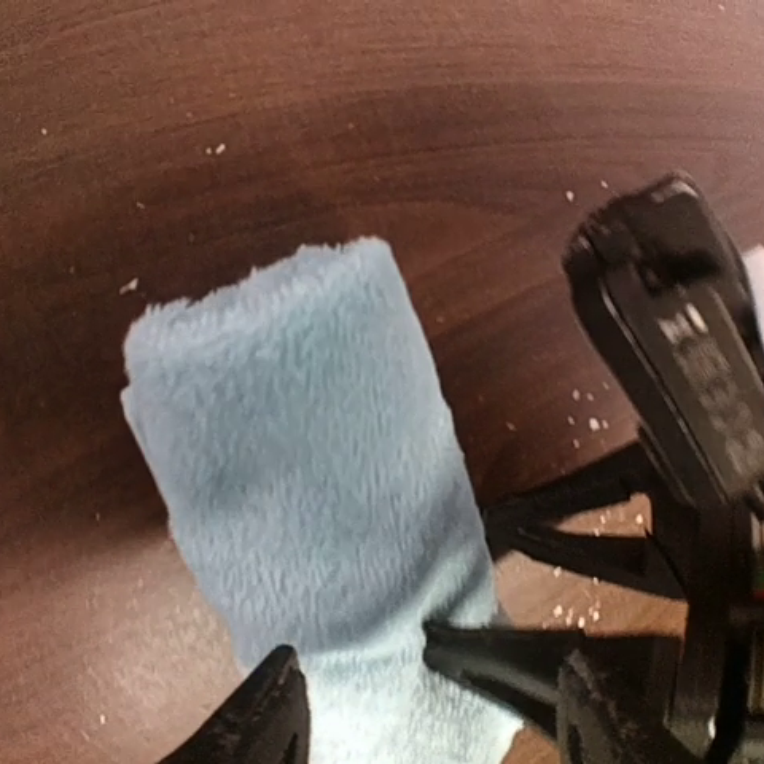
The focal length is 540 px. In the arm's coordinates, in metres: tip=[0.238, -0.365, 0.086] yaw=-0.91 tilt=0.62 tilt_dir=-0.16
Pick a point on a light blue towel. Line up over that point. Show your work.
Light blue towel: at (290, 414)
Where the gripper would land: (372, 614)
Error right in the picture: about -0.018 m
Error up in the picture: about 0.048 m
Picture right, in the arm's axes = (cos(yaw), sin(yaw)) = (cos(-0.91), sin(-0.91)) = (0.614, -0.790)
Picture up, in the arm's axes = (-sin(yaw), cos(yaw)) = (0.790, 0.614)
Move = error right * picture right + error up * picture up = -0.018 * (0.614, -0.790) + 0.048 * (0.790, 0.614) = (0.027, 0.044) m
New position = tip + move = (0.238, -0.365) + (0.027, 0.044) = (0.265, -0.321) m
Length of the move = sqrt(0.027^2 + 0.044^2) = 0.052 m
Lined up before moving (within 0.02 m)? 0.052 >= 0.02, so no
